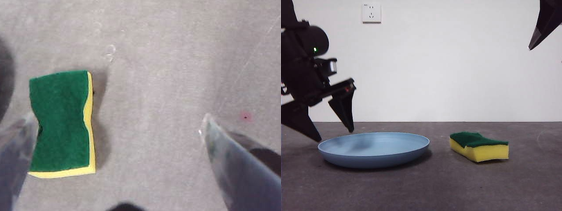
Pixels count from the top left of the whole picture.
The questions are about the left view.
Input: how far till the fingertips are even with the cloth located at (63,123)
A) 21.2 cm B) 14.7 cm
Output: B
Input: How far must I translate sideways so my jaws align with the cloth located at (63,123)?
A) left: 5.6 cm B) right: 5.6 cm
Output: A
